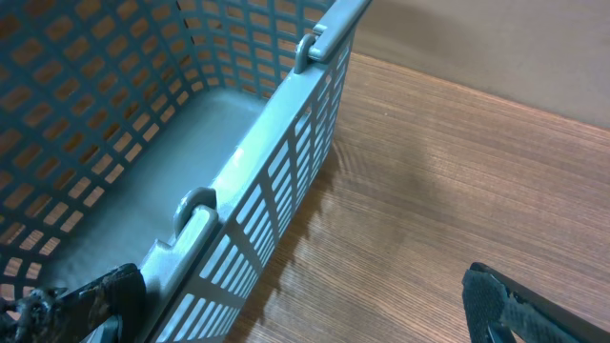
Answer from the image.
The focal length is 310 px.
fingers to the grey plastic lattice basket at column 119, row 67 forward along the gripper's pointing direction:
11.7 inches
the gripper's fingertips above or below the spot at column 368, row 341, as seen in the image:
above
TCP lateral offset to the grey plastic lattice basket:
left by 8.4 inches
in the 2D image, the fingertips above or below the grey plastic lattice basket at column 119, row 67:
below
